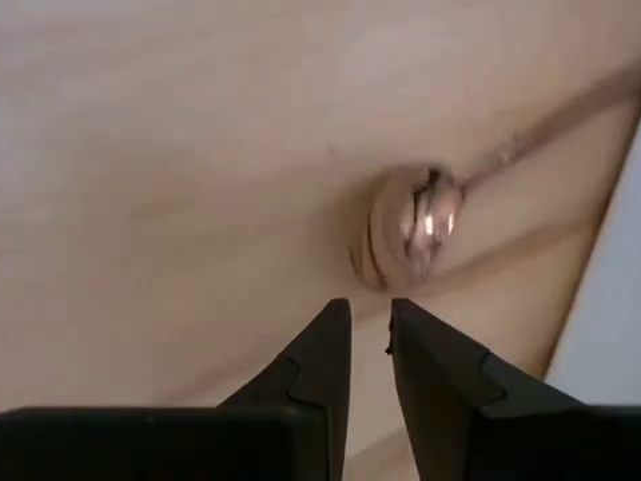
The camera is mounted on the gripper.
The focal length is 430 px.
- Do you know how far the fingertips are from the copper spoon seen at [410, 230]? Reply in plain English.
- Measured at the fingertips, my distance to the copper spoon seen at [410, 230] is 2.8cm.
